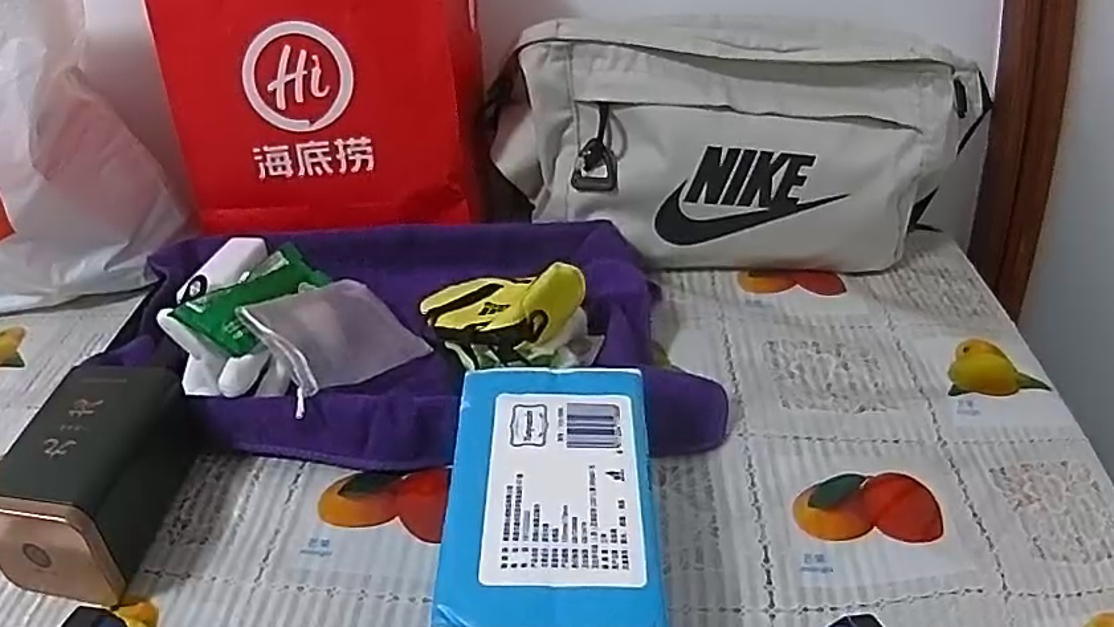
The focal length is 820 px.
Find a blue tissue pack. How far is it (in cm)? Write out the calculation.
Pixel: (550, 574)
Endpoints: (443, 536), (657, 536)
Span in pixels = 657 - 443 = 214 px
True span ≈ 8.6 cm
Distance from the camera = focal length * true span / span in pixels = 820 * 8.6 / 214 = 33.0 cm
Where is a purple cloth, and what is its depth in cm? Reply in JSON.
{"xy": [395, 419], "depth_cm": 42.8}
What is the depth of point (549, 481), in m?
0.34
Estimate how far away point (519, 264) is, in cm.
59.4
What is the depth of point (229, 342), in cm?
46.2
